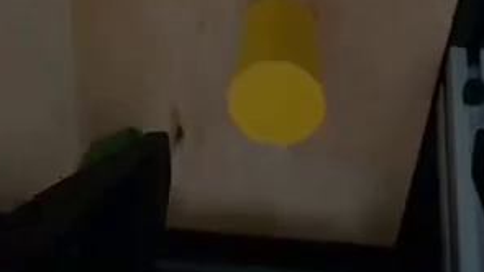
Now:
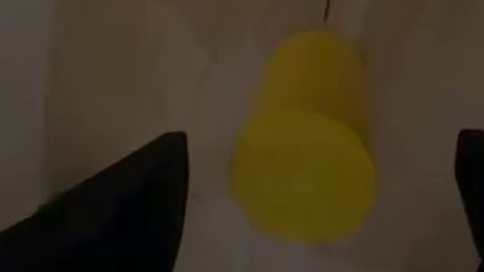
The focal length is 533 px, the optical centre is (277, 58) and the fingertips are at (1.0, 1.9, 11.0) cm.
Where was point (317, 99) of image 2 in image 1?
[281, 53]
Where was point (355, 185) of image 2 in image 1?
[311, 105]
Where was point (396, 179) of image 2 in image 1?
[347, 96]
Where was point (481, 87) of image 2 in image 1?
[403, 21]
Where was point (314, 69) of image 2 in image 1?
[277, 30]
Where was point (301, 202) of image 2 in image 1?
[277, 120]
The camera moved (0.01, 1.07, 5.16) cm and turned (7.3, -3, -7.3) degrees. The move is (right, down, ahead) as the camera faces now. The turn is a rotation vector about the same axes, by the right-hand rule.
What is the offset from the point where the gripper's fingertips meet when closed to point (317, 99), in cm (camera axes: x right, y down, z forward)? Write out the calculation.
Match in image 1: (281, 53)
Lens distortion: small
Without the rotation = (281, 53) rotated by (-7.3, 3, 7.3) degrees = (305, 123)
Disparity in y = 123 - 99 = 24 px
Pixels from centre = 123 - 58 = 65 px
Depth = (focal length × move down - pixels from centre × move ahead) / disparity = (533 × 1.07 - 65 × 5.16) / 24 = (570.31 - 335.4) / 24 = 234.91 / 24 = 9.8 cm
Right of the camera = (x - centre x) × depth / focal length = (317 - 277) × 9.8 / 533 = 0.7 cm
Down from the camera = (y - centre y) × depth / focal length = (99 - 58) × 9.8 / 533 = 0.8 cm
From the fingertips = (right, down, depth) - fingertips = (0.7, 0.8, 9.8) - (1.0, 1.9, 11.0) = (-0.3, -1.1, -1.2) cm
Between the fingers? maybe
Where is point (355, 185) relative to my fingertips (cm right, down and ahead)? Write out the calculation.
Match in image 1: (311, 105)
Lens distortion: small
Without the rotation = (311, 105) rotated by (-7.3, 3, 7.3) degrees = (329, 181)
Disparity in x = 329 - 355 = -26 px
Pixels from centre = 329 - 277 = 52 px
Depth = (focal length × move right - pixels from centre × move ahead) / disparity = (533 × 0.01 - 52 × 5.16) / (-26) = (5.33 - 268.32) / (-26) = -262.99 / (-26) = 10.1 cm
Right of the camera = (x - centre x) × depth / focal length = (355 - 277) × 10.1 / 533 = 1.5 cm
Down from the camera = (y - centre y) × depth / focal length = (185 - 58) × 10.1 / 533 = 2.4 cm
From the fingertips = (right, down, depth) - fingertips = (1.5, 2.4, 10.1) - (1.0, 1.9, 11.0) = (0.5, 0.5, -0.9) cm
Between the fingers? yes
